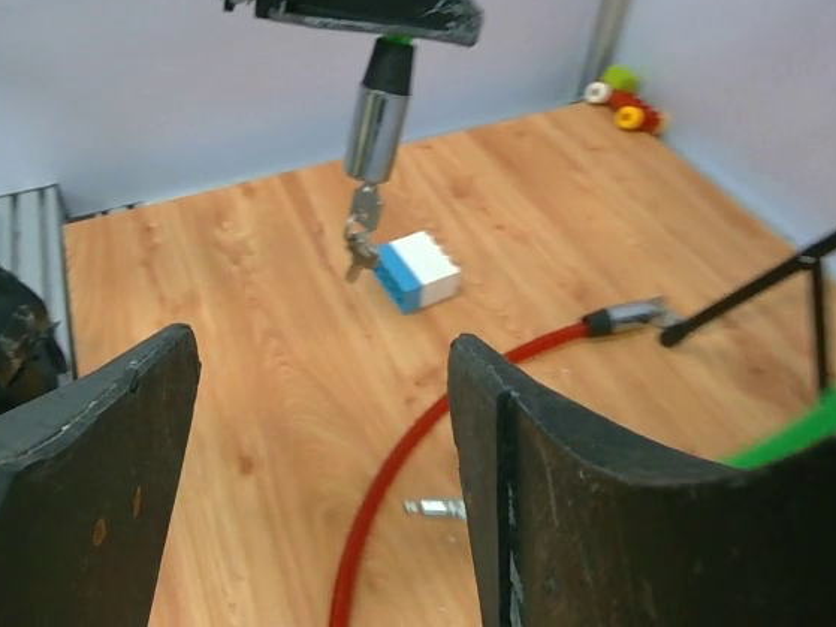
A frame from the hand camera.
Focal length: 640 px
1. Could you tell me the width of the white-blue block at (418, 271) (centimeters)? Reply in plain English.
From the image, the width of the white-blue block at (418, 271) is estimated at 6.6 cm.
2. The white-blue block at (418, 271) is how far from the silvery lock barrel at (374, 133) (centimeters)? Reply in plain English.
Straight-line distance, the silvery lock barrel at (374, 133) to the white-blue block at (418, 271): 33.8 cm.
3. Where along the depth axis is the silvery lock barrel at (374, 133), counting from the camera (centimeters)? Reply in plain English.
Measured from the camera, the silvery lock barrel at (374, 133) is 26.4 cm away.
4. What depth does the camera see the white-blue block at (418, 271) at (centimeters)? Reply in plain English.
Relative to the camera, the white-blue block at (418, 271) sits at a depth of 59.2 cm.
